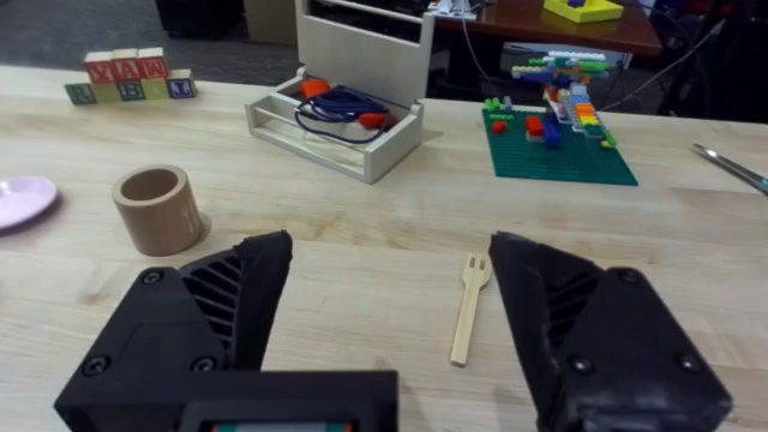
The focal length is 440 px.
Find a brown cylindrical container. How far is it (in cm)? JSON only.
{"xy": [157, 210], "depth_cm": 35.5}
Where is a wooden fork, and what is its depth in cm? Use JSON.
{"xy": [467, 305], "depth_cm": 35.1}
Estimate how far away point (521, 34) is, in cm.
123.0
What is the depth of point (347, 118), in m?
0.495
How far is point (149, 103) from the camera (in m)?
0.596
